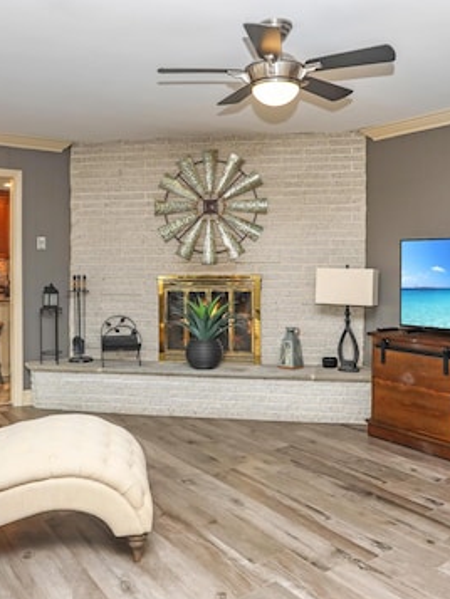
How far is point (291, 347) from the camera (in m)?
4.984
